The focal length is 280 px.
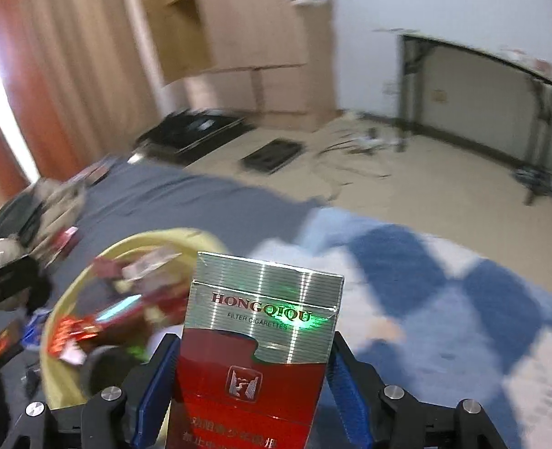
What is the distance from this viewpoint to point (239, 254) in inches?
12.98

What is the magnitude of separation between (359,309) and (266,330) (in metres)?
0.184

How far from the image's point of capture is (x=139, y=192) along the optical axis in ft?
1.597

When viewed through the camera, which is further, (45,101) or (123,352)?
(45,101)

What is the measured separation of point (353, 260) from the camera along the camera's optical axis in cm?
29.4

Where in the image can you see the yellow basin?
[65, 300]

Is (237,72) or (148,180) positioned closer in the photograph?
(148,180)

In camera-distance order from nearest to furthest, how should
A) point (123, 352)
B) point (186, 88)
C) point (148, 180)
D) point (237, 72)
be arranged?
point (123, 352) → point (148, 180) → point (237, 72) → point (186, 88)

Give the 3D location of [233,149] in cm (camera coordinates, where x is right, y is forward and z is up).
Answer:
(-25.7, 168.7, 46.8)

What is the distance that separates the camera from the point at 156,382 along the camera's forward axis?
0.072 metres

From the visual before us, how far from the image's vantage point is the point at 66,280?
0.345 m

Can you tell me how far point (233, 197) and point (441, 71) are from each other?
1.703m

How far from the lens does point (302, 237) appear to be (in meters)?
0.331

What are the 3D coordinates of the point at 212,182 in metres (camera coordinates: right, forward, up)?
(-0.107, 0.466, 0.074)

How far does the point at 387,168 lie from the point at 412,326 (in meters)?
1.246

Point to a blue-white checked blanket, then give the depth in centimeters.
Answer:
(454,300), 23.3 centimeters

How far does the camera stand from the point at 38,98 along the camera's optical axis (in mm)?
1181

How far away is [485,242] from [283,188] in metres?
0.903

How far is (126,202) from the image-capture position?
0.473 metres
